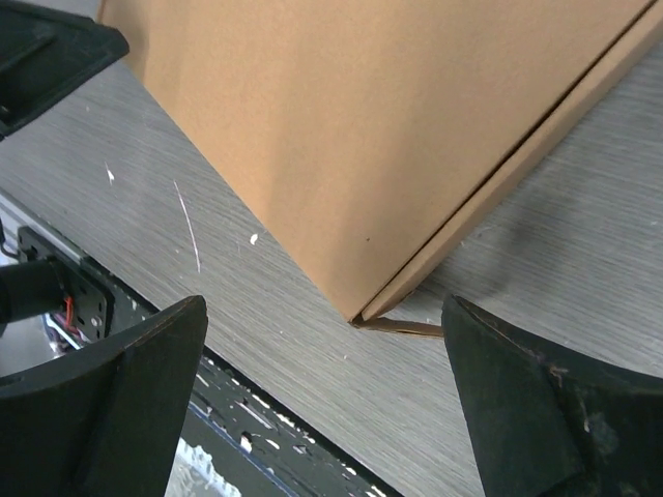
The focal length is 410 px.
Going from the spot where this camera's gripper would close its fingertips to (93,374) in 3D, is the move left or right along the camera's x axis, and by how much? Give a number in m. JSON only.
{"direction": "left", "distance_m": 0.044}

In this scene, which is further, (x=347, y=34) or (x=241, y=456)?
(x=241, y=456)

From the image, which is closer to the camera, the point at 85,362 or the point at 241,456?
the point at 85,362

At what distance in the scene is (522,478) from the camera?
3.48 inches

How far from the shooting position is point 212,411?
368 mm

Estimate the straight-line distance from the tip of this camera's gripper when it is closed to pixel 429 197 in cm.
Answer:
5.6

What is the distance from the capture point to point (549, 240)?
19.8cm

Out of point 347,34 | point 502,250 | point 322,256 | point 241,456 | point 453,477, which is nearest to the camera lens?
point 347,34

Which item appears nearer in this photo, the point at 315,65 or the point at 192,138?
the point at 315,65

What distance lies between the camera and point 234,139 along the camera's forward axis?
0.208m

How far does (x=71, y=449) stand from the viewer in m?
0.073

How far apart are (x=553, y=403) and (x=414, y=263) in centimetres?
9.1

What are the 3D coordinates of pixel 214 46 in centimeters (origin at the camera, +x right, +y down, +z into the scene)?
(-5.7, -10.6, 20.6)

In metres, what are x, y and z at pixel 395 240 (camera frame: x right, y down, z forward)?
(0.028, -0.005, 0.164)

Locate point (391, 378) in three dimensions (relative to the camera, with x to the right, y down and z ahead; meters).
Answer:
(0.042, 0.080, 0.261)

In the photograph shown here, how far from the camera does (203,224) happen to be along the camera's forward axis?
0.331 meters

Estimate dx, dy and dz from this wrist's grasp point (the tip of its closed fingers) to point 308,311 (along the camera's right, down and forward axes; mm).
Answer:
(-10, 23, 138)

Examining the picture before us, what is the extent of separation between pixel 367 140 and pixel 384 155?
1.1cm

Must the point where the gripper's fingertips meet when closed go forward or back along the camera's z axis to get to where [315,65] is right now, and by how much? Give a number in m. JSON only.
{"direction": "forward", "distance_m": 0.024}

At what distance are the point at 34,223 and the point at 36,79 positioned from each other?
1.178 feet

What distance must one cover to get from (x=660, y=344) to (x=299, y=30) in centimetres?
21.2

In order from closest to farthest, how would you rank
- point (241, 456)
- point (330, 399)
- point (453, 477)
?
point (453, 477) < point (330, 399) < point (241, 456)

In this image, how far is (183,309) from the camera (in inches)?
5.07

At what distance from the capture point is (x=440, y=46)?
137 mm

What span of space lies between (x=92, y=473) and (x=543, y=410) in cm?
8.9

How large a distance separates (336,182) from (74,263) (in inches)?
15.78

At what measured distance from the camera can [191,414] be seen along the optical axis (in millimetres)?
382
